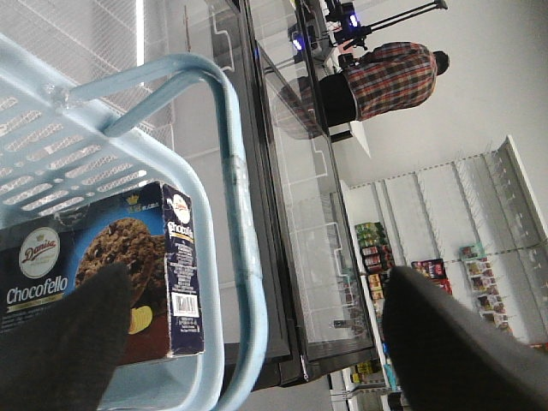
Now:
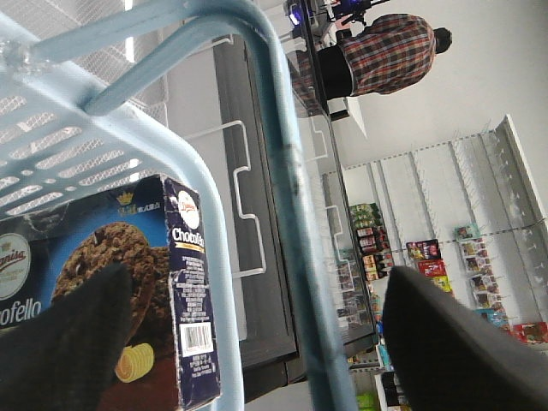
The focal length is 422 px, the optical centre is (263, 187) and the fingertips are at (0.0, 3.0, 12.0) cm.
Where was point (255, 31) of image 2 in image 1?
[217, 81]
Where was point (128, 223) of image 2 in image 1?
[134, 218]
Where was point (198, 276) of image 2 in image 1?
[187, 259]
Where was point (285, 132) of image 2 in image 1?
[231, 146]
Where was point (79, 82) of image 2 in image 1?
[100, 113]
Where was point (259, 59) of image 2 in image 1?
[219, 101]
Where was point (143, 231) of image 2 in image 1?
[146, 224]
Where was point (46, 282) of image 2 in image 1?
[72, 263]
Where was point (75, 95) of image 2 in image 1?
[98, 122]
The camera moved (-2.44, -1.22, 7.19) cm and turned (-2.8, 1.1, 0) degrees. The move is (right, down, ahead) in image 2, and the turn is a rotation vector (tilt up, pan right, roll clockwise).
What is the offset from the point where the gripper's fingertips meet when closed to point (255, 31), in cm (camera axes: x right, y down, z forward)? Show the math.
In image 1: (217, 81)
Lens distortion: small
With the camera's turn undone = (217, 81) rotated by (2.8, -1.1, 0) degrees = (208, 59)
Disparity in x = 208 - 255 = -47 px
Pixels from centre = 208 - 263 = -55 px
Depth = (focal length × move right - pixels from centre × move ahead) / disparity = (422 × (-2.44) - (-55) × 7.19) / (-47) = (-1029.68 - (-395.45)) / (-47) = -634.23 / (-47) = 13.5 cm
Right of the camera = (x - centre x) × depth / focal length = (255 - 263) × 13.5 / 422 = -0.3 cm
Down from the camera = (y - centre y) × depth / focal length = (31 - 187) × 13.5 / 422 = -5.0 cm
Offset = (right, down, depth) - fingertips = (-0.3, -5.0, 13.5) - (0.0, 3.0, 12.0) = (-0.3, -8.0, 1.5) cm
Would closing now pinch that exact spot? no
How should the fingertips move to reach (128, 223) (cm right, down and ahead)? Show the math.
In image 1: (134, 218)
Lens distortion: small
With the camera's turn undone = (134, 218) rotated by (2.8, -1.1, 0) degrees = (125, 197)
Disparity in y = 197 - 223 = -26 px
Pixels from centre = 197 - 187 = 10 px
Depth = (focal length × move down - pixels from centre × move ahead) / disparity = (422 × (-1.22) - 10 × 7.19) / (-26) = (-514.84 - 71.9) / (-26) = -586.74 / (-26) = 22.6 cm
Right of the camera = (x - centre x) × depth / focal length = (128 - 263) × 22.6 / 422 = -7.2 cm
Down from the camera = (y - centre y) × depth / focal length = (223 - 187) × 22.6 / 422 = 1.9 cm
Offset = (right, down, depth) - fingertips = (-7.2, 1.9, 22.6) - (0.0, 3.0, 12.0) = (-7.2, -1.1, 10.6) cm
Would closing now pinch that exact spot? no
